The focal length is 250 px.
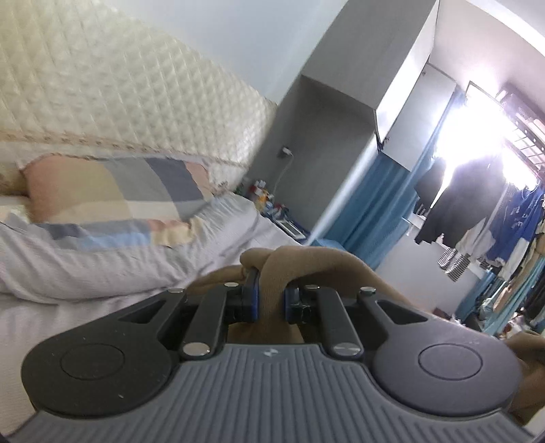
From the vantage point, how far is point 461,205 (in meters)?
1.392

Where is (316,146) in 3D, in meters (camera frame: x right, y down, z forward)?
(0.282, -0.497, 1.689)

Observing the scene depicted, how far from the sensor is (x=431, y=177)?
207.1cm

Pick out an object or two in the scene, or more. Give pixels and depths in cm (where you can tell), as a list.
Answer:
- quilted headboard [119, 102]: 58.8 cm
- bright window [470, 132]
- tan garment [317, 262]: 13.3 cm

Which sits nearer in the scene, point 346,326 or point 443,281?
point 346,326

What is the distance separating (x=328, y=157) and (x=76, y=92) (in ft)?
4.951

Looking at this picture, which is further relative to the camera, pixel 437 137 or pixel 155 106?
pixel 437 137

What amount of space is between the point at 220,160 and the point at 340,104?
33.83 inches

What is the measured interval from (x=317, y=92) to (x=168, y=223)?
135.6cm

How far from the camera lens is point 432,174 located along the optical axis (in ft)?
6.794

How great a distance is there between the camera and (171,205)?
26.25 inches

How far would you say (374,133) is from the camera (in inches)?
61.16

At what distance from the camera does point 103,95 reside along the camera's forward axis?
20.88 inches

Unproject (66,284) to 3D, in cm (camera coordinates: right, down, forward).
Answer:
(-33.7, 10.6, 30.0)

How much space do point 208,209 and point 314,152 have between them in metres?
1.103

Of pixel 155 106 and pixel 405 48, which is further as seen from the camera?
pixel 405 48

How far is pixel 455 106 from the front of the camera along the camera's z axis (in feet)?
6.616

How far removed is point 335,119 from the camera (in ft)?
5.298
